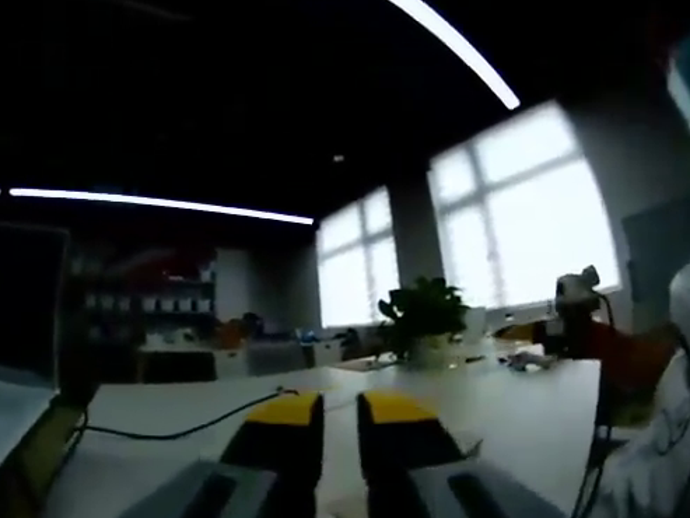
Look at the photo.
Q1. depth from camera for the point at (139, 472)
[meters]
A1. 0.25 m

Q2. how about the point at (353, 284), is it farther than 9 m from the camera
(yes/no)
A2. no

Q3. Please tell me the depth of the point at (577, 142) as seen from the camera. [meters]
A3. 1.83 m

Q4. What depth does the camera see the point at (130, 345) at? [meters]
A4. 3.64 m

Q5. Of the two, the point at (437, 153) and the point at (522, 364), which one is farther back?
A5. the point at (437, 153)

